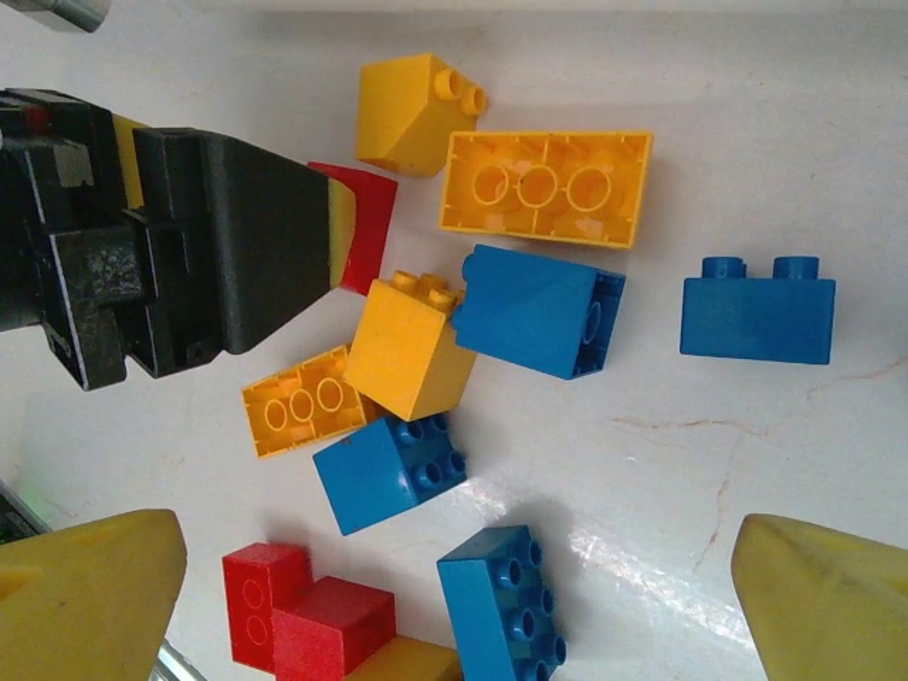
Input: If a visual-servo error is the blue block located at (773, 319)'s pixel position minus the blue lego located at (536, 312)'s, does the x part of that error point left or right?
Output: right
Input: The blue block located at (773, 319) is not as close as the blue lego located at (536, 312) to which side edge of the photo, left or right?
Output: left
